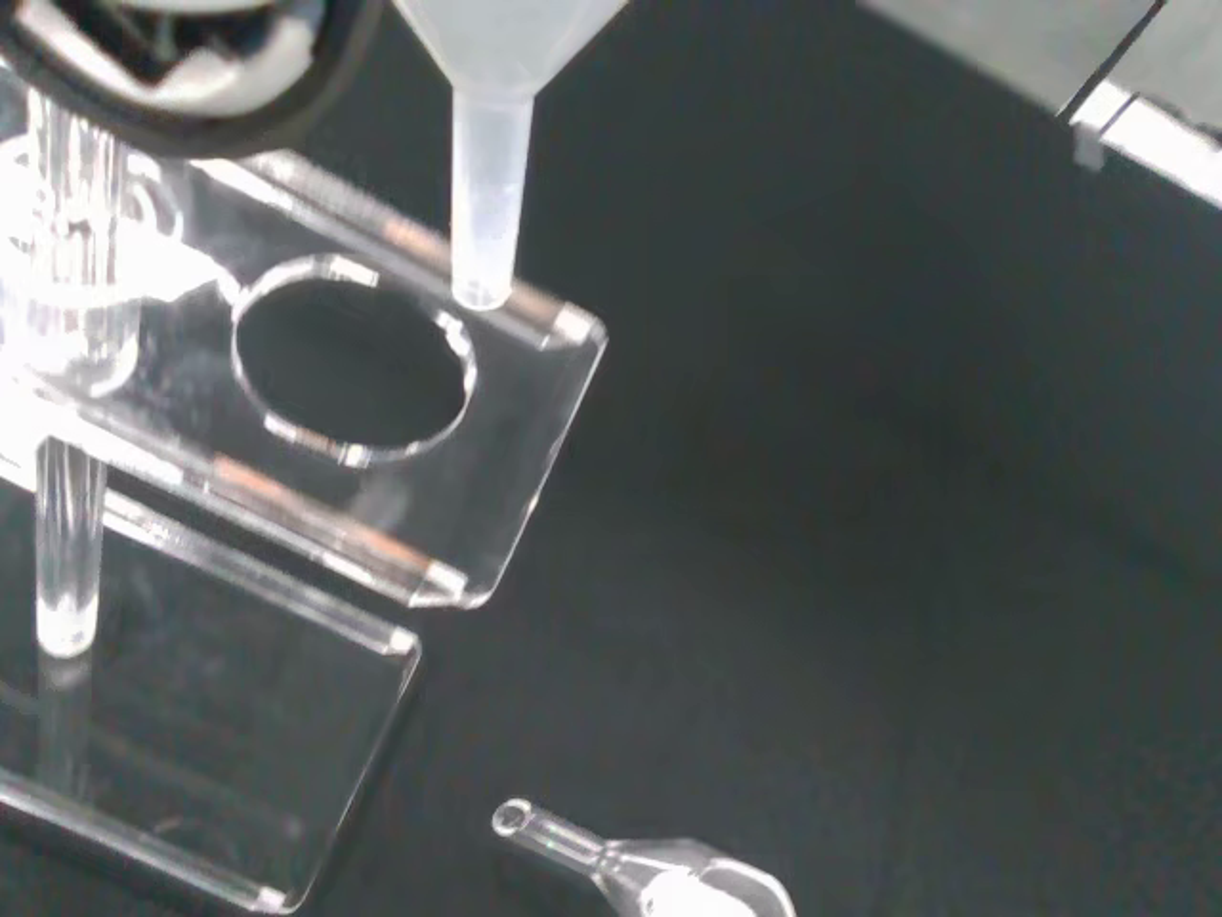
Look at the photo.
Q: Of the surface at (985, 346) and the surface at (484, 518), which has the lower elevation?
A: the surface at (985, 346)
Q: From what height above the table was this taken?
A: 366 millimetres
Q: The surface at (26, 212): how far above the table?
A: 183 millimetres
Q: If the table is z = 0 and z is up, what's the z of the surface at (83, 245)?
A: 185 millimetres
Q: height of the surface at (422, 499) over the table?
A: 183 millimetres
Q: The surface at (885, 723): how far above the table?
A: 0 millimetres
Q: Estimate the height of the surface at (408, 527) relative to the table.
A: 180 millimetres
